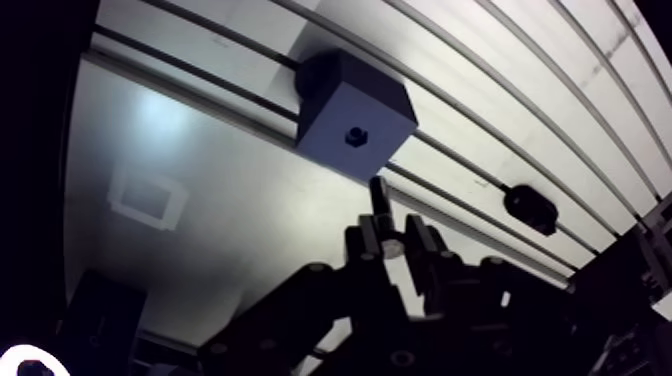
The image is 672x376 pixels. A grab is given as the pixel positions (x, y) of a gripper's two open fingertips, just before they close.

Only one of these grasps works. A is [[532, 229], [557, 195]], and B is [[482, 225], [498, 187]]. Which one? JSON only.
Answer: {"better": "A", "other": "misses"}

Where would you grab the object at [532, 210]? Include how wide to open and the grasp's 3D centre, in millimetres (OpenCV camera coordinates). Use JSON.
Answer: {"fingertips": [[518, 227], [553, 191]], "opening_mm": 72, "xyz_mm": [282, 24, 450]}

